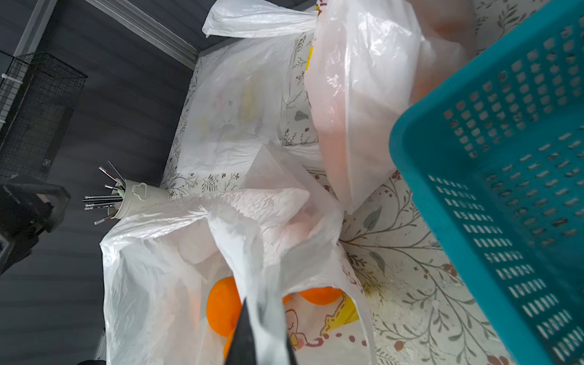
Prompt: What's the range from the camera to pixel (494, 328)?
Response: ~17.8 centimetres.

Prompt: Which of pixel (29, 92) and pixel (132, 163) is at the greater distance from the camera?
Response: Pixel (132, 163).

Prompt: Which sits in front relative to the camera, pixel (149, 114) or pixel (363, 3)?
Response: Pixel (363, 3).

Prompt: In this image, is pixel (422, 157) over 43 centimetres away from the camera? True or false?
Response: False.

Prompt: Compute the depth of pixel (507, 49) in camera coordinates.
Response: ~20.5 centimetres.

